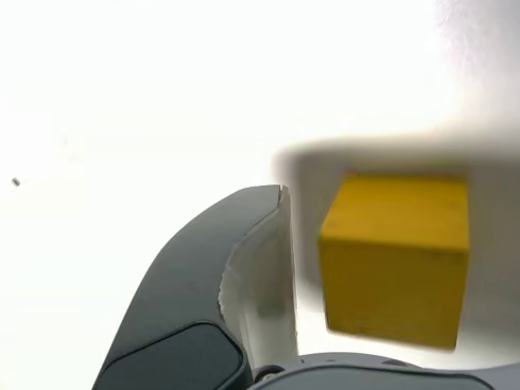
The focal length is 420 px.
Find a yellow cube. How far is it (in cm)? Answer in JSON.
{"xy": [393, 238], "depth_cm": 11.7}
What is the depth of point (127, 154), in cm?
17.8
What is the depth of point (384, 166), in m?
0.143
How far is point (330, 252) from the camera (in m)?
0.123
